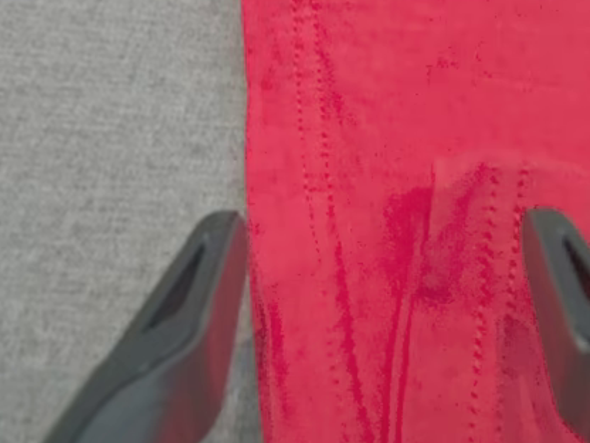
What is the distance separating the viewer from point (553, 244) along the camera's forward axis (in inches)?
3.59

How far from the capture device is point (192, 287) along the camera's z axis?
91 millimetres

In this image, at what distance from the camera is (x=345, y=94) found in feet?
0.51

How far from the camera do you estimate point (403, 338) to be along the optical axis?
121 mm

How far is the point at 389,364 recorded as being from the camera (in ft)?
0.40

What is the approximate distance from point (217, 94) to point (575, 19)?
94mm

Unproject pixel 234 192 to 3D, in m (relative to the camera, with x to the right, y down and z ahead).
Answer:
(-0.012, -0.006, 0.147)

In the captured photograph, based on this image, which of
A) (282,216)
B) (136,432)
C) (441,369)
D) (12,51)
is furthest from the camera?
(12,51)

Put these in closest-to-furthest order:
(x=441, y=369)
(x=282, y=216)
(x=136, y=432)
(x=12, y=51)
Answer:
(x=136, y=432) → (x=441, y=369) → (x=282, y=216) → (x=12, y=51)

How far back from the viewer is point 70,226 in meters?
0.14

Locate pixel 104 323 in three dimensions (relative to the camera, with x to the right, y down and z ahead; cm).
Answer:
(-3.4, 1.8, 13.3)

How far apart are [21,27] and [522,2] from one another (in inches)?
5.05

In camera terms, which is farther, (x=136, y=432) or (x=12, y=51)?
(x=12, y=51)

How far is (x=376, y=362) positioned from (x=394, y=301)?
0.01 meters

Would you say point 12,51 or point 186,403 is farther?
point 12,51

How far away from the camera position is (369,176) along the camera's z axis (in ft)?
0.47

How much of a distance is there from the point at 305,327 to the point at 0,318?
5.5 cm

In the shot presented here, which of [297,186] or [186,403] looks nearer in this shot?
[186,403]

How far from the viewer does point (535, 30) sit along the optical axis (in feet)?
0.56

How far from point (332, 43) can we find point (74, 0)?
73 millimetres

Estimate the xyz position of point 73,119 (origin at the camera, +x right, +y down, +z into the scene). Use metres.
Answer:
(-0.048, -0.023, 0.162)

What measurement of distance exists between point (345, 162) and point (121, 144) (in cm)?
4.9

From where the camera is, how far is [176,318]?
8.7 cm
